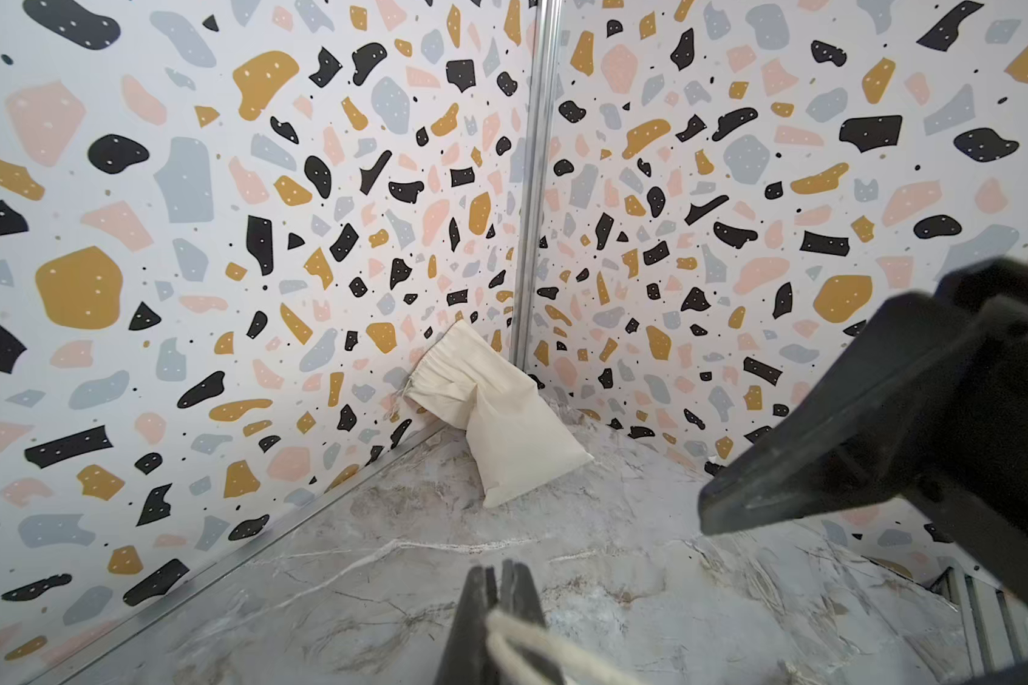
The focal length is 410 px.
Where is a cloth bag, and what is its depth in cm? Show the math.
Location: (465, 384)
Edge pixels: (434, 346), (540, 485)
Apparent size = sqrt((540 - 434)^2 + (485 - 346)^2) = 175 px
Real size: about 26.8 cm
Depth = focal length * real size / apparent size = 410 * 26.8 / 175 = 62.8 cm
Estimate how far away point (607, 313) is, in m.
0.759
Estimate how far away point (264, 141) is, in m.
0.403
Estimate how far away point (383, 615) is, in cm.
45.3
